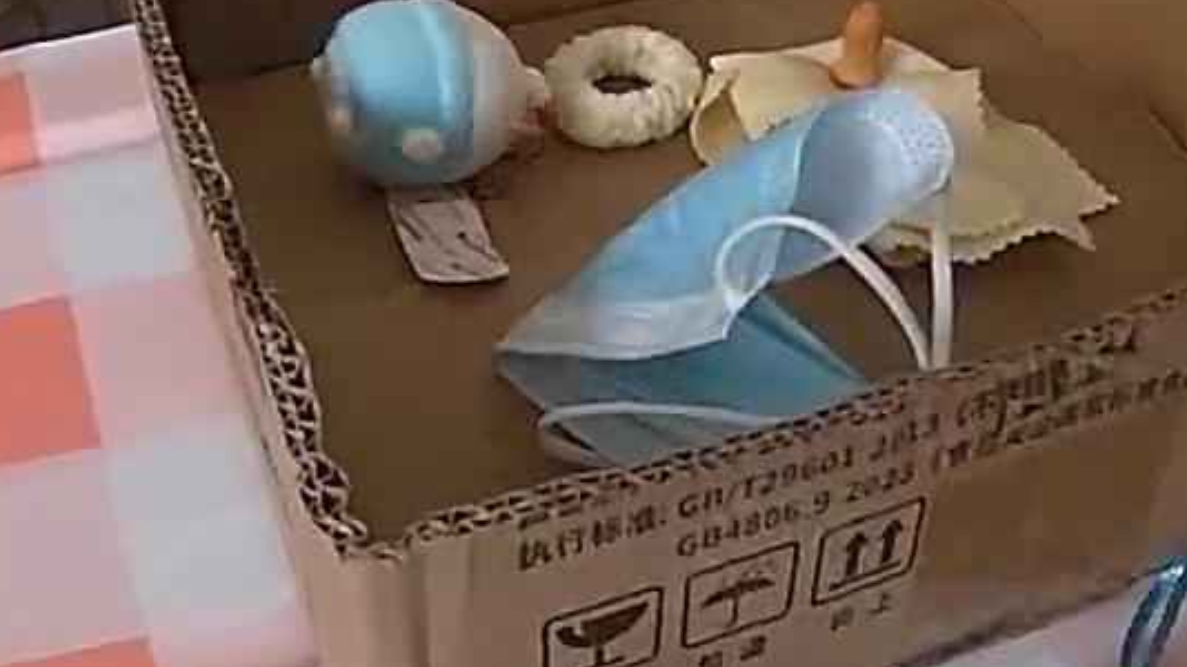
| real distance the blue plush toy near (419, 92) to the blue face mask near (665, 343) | 10.4 centimetres. |
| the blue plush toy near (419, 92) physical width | 4.9 centimetres. |
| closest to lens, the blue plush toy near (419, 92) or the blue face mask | The blue face mask. |
